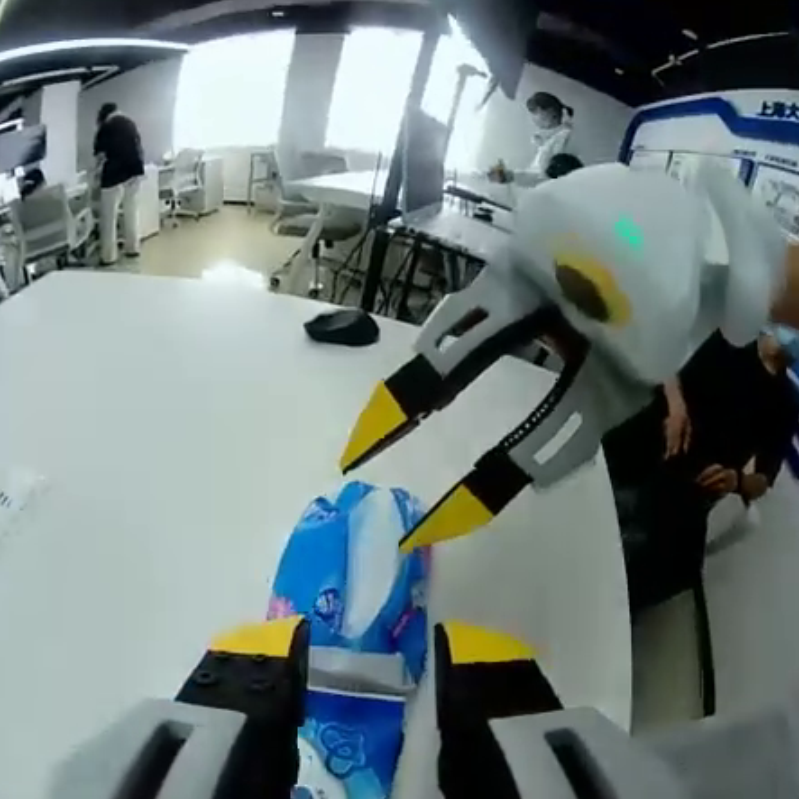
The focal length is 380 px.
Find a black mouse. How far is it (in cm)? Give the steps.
Position in the image: (343, 325)
Endpoints: (303, 328), (377, 328)
Size in pixels = 377 - 303 = 74 px
Actual size: about 9.8 cm
Distance from the camera = focal length * actual size / size in pixels = 380 * 9.8 / 74 = 50.3 cm
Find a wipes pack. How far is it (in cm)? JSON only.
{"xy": [334, 771], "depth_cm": 14.6}
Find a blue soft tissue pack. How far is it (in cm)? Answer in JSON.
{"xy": [359, 578], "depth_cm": 21.2}
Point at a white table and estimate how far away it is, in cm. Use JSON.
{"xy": [139, 446], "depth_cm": 31.7}
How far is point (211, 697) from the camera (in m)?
0.062
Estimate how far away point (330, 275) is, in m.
2.191
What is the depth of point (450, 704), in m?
0.066
